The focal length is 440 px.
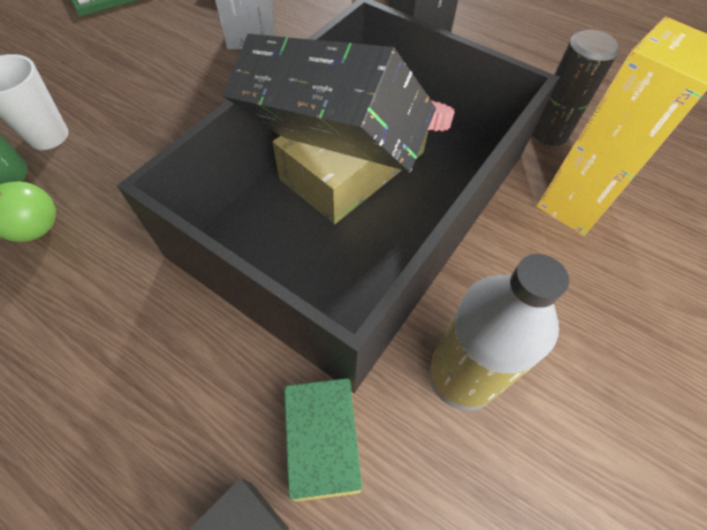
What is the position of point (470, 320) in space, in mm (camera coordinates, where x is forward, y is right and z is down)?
(300, 80, 38)

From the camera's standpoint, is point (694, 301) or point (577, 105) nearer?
point (694, 301)

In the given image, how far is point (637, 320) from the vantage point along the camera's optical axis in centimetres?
46.3

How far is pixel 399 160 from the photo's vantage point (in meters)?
0.38

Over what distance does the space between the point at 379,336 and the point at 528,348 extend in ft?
0.40

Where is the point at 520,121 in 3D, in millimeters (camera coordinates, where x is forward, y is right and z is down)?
(439, 166, -143)

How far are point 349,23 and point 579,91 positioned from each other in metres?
0.28

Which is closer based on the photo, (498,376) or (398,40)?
(498,376)

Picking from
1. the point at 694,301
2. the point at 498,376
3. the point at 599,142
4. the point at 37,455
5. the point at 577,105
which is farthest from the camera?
the point at 577,105

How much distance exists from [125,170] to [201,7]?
1.194 feet

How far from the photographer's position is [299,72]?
370 mm

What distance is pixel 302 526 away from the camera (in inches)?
14.29

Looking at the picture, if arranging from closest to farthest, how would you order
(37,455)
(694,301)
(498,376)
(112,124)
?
(498,376) → (37,455) → (694,301) → (112,124)

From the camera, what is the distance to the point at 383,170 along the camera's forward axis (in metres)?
0.52

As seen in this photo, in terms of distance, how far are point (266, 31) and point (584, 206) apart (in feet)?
1.67

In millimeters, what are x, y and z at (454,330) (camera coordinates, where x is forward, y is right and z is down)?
(327, 75, 49)

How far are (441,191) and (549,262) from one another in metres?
0.29

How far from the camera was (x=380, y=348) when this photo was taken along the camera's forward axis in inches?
16.00

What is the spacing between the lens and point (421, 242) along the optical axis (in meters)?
0.50

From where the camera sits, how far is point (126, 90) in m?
0.63

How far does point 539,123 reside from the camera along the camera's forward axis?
57.1 centimetres

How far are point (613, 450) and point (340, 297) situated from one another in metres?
0.29
